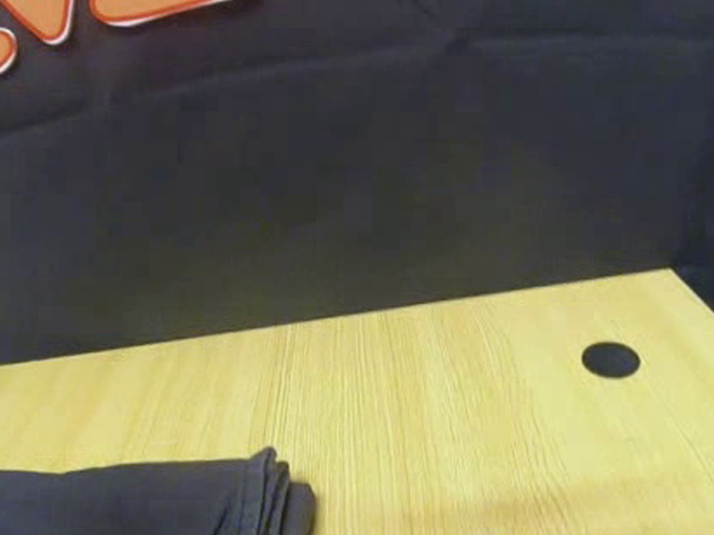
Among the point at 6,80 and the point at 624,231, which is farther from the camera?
the point at 624,231

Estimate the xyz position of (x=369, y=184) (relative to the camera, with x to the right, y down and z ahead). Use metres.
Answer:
(0.012, -0.087, 0.512)

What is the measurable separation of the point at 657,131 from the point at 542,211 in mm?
148

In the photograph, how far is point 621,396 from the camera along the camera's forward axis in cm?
40.9

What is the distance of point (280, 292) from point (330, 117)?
0.714 ft

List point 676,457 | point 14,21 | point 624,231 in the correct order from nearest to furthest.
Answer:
point 676,457 → point 14,21 → point 624,231

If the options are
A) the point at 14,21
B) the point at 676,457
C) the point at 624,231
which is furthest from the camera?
the point at 624,231

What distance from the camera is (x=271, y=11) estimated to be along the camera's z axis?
16.50 inches

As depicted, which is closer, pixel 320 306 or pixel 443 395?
pixel 443 395

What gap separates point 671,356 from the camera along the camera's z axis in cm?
43.9

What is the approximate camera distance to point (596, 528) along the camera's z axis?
30.2cm

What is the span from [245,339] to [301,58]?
1.092 feet

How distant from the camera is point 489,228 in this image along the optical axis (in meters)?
0.536

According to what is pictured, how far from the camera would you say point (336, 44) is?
1.434ft

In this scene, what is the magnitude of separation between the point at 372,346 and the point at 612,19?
1.358 ft

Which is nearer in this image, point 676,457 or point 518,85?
point 676,457

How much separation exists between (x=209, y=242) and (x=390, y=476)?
31.6 centimetres

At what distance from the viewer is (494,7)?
1.355ft

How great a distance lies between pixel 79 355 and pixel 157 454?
27.8 cm

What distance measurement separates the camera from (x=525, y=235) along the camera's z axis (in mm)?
539

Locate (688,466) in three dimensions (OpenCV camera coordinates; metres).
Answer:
(0.244, 0.153, 0.330)

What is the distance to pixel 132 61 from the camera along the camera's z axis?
0.442 m

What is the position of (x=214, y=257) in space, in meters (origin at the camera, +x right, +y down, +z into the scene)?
(-0.145, -0.013, 0.561)
